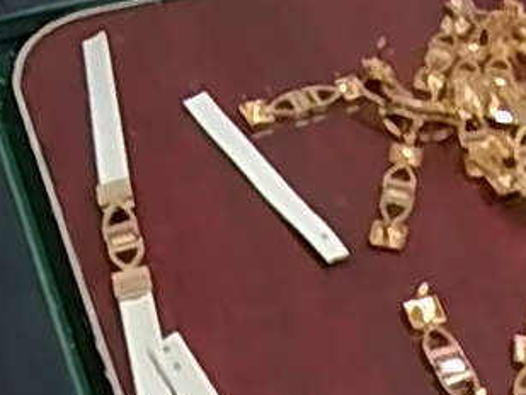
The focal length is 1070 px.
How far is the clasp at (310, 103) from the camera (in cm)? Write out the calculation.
Edge pixels: (242, 120), (365, 89)
True size ≈ 4.9 cm
Size in pixels = √((365 − 242)² + (120 − 89)²) = 127 px
Distance from the camera = focal length × true size / size in pixels = 1070 × 4.9 / 127 = 41.3 cm
